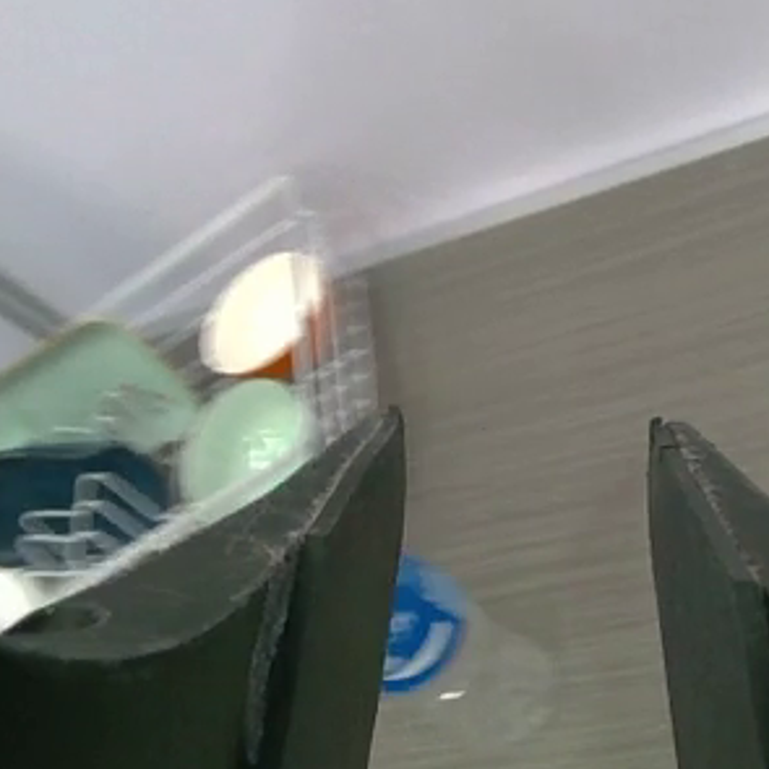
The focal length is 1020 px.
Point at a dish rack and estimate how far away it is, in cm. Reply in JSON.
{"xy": [160, 306], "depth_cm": 90.9}
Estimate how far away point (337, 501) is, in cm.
11.1
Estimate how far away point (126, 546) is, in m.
0.787
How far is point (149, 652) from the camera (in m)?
0.063
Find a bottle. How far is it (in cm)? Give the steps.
Position in the image: (478, 679)
Edges: (426, 715), (486, 617)
Apparent size = sqrt((486 - 426)^2 + (715 - 617)^2) = 115 px
Actual size ≈ 5.9 cm
Depth = focal length * actual size / apparent size = 1020 * 5.9 / 115 = 52.3 cm
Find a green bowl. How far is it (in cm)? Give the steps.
Position in the image: (248, 444)
Edges: (181, 489), (300, 400)
Apparent size = sqrt((300 - 181)^2 + (489 - 400)^2) = 149 px
Actual size ≈ 10.9 cm
Depth = focal length * actual size / apparent size = 1020 * 10.9 / 149 = 74.6 cm
